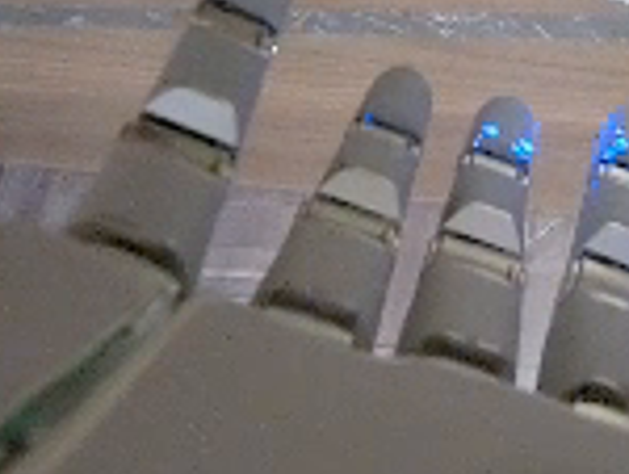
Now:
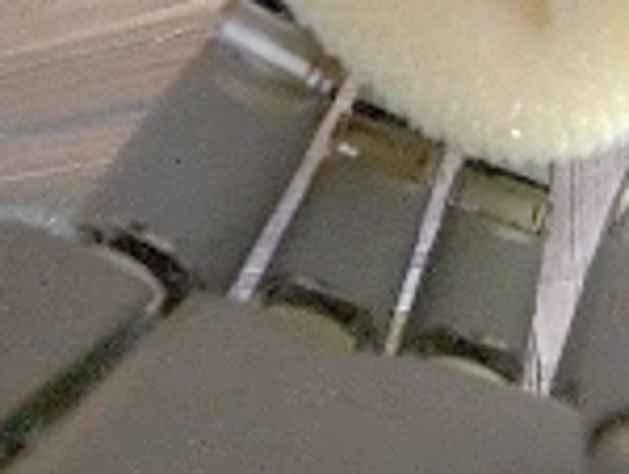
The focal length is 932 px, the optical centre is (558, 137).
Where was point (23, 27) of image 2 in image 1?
out of view
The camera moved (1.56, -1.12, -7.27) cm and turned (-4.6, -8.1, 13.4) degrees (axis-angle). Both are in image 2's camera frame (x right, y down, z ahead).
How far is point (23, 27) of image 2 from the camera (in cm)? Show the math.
Match in image 1: out of view, so can't triangulate
Depth ~ 36.3 cm
